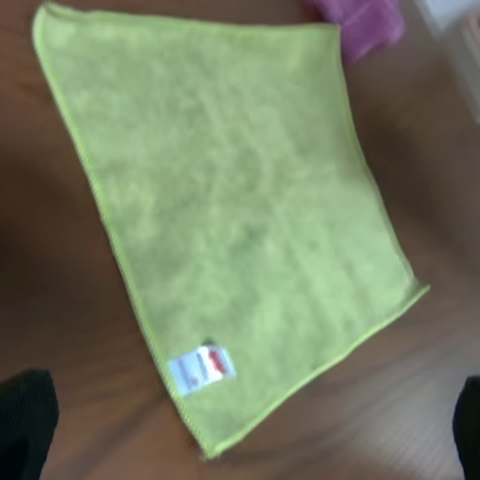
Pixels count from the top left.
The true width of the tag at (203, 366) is 0.02 m.
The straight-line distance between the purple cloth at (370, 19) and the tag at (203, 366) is 0.45 m.
